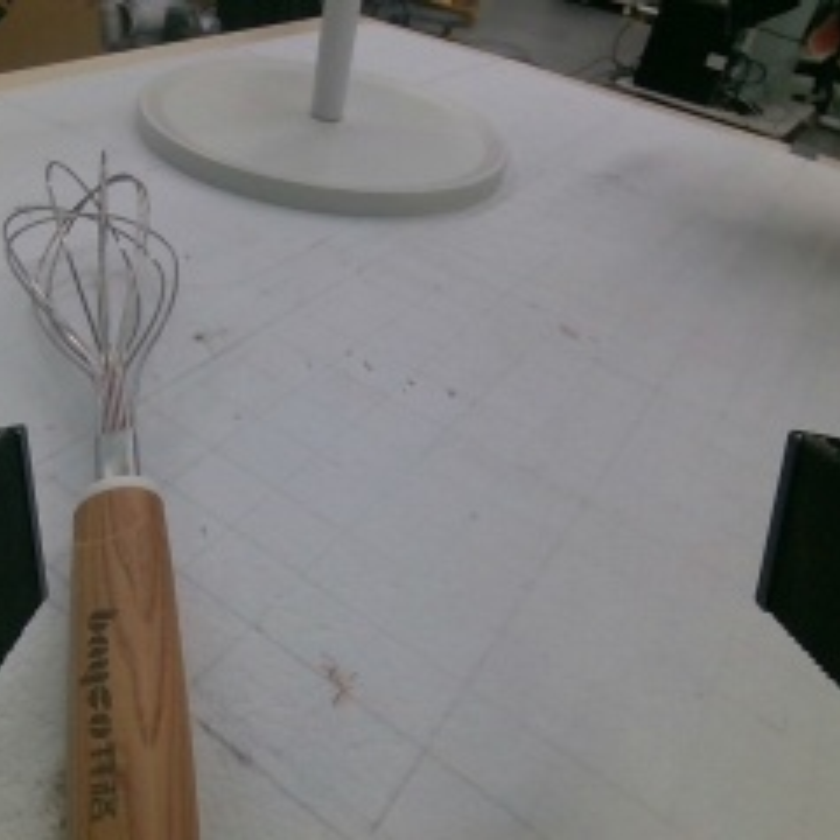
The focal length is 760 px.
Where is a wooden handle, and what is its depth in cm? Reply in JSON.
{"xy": [131, 785], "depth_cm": 12.9}
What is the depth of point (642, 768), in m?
0.166
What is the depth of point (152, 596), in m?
0.156
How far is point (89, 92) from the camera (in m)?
0.446
